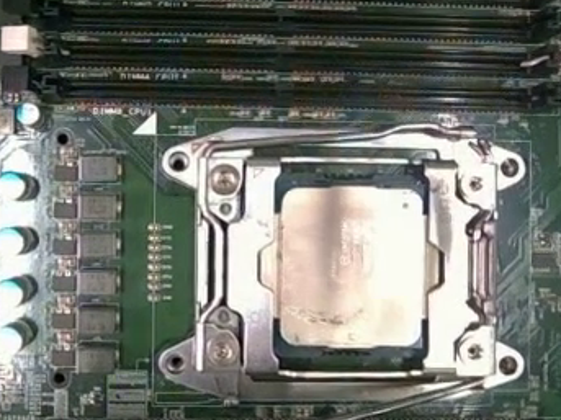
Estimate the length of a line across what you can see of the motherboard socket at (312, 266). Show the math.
True span: about 8.4 cm
Endpoints: (197, 266), (494, 266)
Span in pixels = 494 - 197 = 297 px
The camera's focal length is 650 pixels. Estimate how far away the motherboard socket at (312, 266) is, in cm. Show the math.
Depth = focal length * true span / span in pixels = 650 * 8.4 / 297 = 18.4 cm
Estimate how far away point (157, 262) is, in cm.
18.4
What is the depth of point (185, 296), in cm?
18.4
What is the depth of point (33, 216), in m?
0.18
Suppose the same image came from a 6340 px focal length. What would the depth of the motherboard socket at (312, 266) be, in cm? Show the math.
Depth = focal length * true span / span in pixels = 6340 * 8.4 / 297 = 179.3 cm
